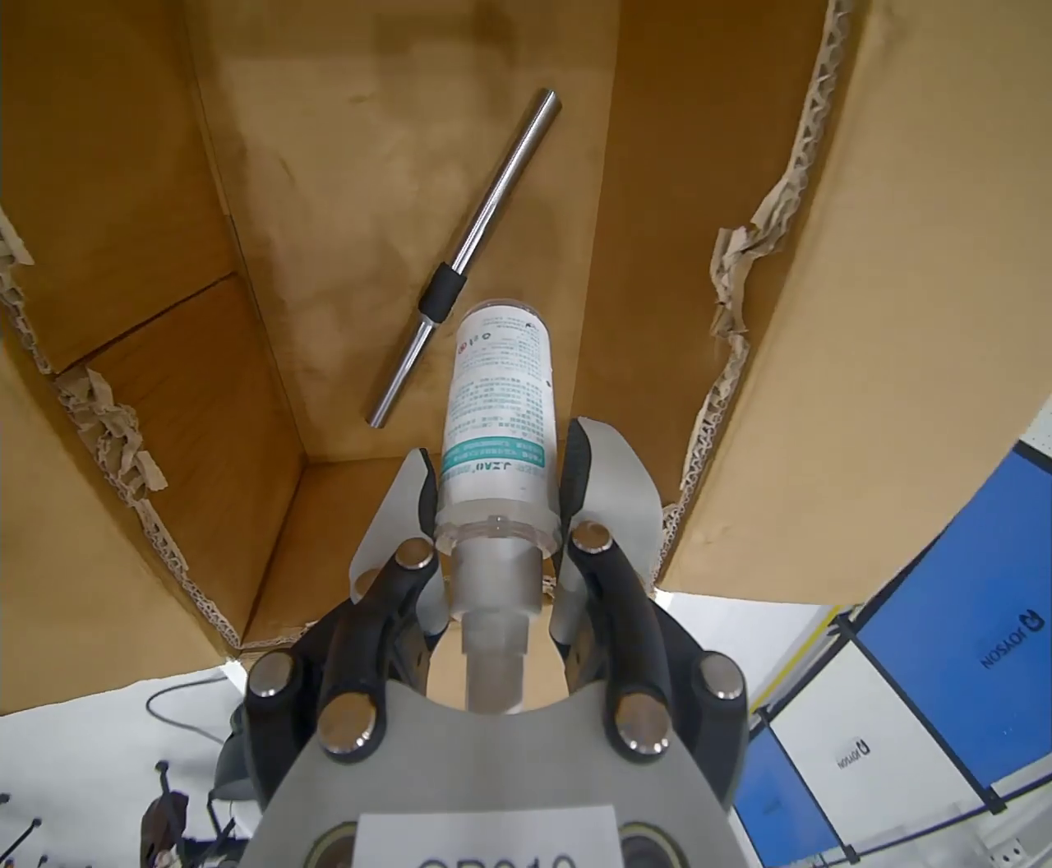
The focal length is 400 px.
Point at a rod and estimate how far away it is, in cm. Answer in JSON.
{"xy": [485, 222], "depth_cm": 22.9}
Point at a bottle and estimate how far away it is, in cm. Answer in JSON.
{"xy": [497, 411], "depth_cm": 11.5}
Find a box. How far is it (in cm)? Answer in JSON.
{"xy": [904, 247], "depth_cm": 11.6}
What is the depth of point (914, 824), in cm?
186.0
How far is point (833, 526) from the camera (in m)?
0.185
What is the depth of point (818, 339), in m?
0.138
